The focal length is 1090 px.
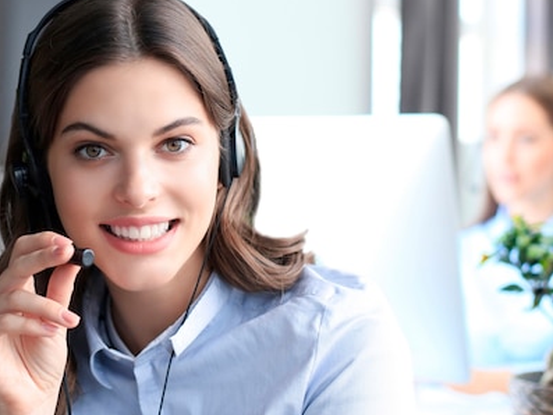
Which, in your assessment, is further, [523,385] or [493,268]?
[493,268]

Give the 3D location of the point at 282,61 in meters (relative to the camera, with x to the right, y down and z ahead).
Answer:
(0.01, -0.28, 2.06)

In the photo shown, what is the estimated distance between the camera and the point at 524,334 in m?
2.35

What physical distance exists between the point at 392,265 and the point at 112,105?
0.47m

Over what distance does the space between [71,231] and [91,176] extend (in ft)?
0.23

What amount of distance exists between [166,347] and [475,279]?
4.32 ft

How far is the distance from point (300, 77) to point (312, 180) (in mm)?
814

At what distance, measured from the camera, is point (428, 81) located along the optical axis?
4047 millimetres

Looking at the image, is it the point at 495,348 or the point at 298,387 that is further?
the point at 495,348

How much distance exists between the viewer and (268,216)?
55.1 inches

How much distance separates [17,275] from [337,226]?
0.47 m

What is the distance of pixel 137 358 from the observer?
1.20 metres

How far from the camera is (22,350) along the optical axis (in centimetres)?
118

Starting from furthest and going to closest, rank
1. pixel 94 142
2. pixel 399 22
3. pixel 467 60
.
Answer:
pixel 467 60, pixel 399 22, pixel 94 142

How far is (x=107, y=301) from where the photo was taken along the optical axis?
1308mm

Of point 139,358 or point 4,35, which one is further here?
point 4,35

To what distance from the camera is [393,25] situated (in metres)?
4.05

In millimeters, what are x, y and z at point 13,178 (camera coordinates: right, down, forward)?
(-287, -31, 1200)

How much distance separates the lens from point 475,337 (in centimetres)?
228

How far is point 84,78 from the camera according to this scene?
1129 mm

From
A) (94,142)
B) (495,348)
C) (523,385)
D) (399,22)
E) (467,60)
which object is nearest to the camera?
(94,142)

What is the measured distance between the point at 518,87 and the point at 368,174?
140 cm

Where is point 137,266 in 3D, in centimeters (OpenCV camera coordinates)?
(-14, 6, 114)
